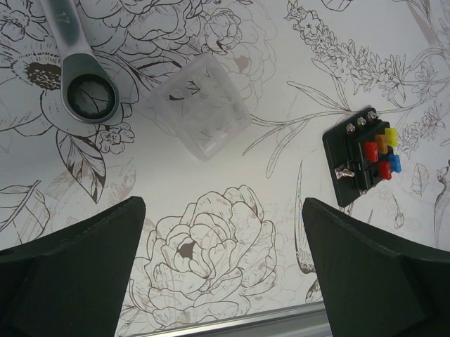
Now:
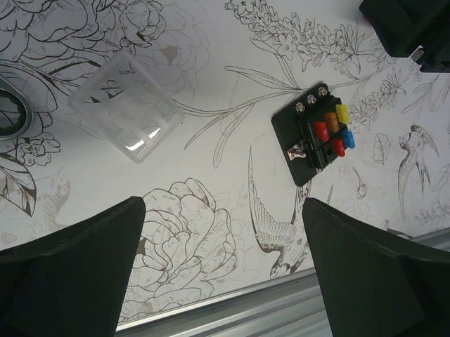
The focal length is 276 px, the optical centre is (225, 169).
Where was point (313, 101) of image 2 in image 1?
[363, 123]
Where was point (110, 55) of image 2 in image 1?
[190, 58]
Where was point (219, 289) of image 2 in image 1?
[256, 307]
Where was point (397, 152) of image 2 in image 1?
[434, 184]
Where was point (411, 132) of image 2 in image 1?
[448, 166]
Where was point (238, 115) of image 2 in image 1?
[293, 128]
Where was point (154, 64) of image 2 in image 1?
[227, 71]
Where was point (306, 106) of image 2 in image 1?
[356, 127]
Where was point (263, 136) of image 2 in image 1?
[313, 152]
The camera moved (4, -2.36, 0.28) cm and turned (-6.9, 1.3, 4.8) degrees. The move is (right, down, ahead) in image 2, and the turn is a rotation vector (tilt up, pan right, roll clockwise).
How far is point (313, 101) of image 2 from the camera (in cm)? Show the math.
In image 1: (363, 123)
Lens distortion: small
Corrected for the turn = (363, 123) rotated by (6.9, -1.3, -4.8) degrees = (353, 77)
Shift in x = 353 - 313 = 40 px
Pixels from centre = 353 - 225 = 128 px
Depth = (focal length * move right - pixels from centre * move ahead) / shift = (276 * 4 - 128 * 0.28) / 40 = (1104 - 35.84) / 40 = 1068.16 / 40 = 26.7 cm
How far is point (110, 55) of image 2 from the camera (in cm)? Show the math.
In image 1: (190, 58)
Lens distortion: small
Corrected for the turn = (190, 58) rotated by (6.9, -1.3, -4.8) degrees = (170, 21)
Shift in x = 170 - 110 = 60 px
Pixels from centre = 170 - 225 = -55 px
Depth = (focal length * move right - pixels from centre * move ahead) / shift = (276 * 4 - (-55) * 0.28) / 60 = (1104 - (-15.4)) / 60 = 1119.4 / 60 = 18.7 cm
